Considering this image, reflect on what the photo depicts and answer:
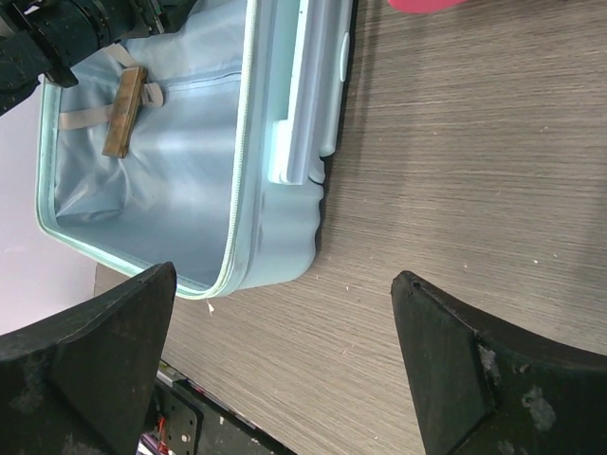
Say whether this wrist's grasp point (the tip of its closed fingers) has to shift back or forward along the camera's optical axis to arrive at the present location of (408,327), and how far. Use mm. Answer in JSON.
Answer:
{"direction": "back", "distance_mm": 21}

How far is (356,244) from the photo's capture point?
358 mm

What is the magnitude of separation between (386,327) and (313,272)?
0.283 ft

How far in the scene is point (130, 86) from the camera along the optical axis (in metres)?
0.563

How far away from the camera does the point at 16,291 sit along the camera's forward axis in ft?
2.208

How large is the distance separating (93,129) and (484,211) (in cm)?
53.1

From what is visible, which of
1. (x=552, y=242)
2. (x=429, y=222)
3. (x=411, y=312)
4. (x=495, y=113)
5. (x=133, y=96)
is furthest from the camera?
(x=133, y=96)

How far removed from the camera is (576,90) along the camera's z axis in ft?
0.848

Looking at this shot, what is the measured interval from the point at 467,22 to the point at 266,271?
238mm

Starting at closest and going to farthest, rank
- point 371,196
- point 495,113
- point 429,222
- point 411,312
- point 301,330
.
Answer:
1. point 411,312
2. point 495,113
3. point 429,222
4. point 371,196
5. point 301,330

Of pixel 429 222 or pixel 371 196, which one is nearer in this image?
pixel 429 222

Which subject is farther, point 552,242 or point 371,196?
point 371,196

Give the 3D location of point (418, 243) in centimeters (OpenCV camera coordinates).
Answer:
(8.9, 1.2, 32.2)

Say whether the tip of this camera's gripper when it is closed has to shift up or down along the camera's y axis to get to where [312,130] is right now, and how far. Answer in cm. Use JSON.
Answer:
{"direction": "up", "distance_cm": 8.8}

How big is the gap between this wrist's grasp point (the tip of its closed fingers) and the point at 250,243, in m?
0.147

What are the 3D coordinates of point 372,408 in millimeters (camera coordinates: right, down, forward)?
(58, 152, 344)

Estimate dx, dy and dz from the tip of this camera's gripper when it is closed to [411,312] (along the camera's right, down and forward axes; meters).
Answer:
(0.041, 0.008, -0.024)

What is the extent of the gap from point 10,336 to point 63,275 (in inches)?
29.59

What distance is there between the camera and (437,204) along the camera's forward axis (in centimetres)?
31.3

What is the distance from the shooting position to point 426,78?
0.321 m

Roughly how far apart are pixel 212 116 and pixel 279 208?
8.40 inches

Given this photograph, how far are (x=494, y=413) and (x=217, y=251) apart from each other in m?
0.405

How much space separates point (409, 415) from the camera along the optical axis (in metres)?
0.323

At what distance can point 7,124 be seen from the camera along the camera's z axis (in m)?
0.622

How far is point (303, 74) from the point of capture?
0.285m

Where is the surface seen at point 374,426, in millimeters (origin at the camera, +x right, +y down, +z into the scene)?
(59, 166, 342)
